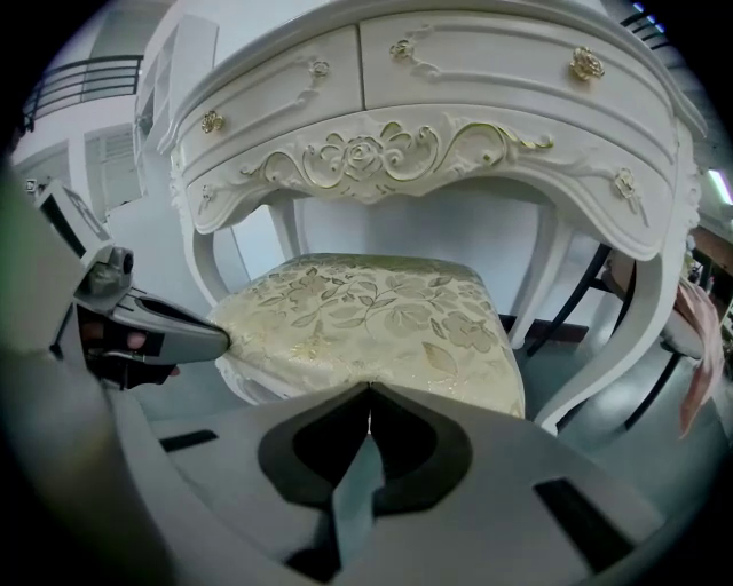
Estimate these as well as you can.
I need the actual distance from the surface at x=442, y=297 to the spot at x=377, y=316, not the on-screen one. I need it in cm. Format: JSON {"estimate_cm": 6.4}
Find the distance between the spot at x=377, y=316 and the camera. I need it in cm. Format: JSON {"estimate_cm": 14.1}
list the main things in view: Ornate table with drawers, upholstered stool, grippers, dark-legged chair, cloth, railing
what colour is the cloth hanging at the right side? Pale pink
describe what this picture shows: A wide-angle gripper view of an ornate table with drawers and a floral-upholstered stool tucked beneath it, with another gripper at the left touching the stool.
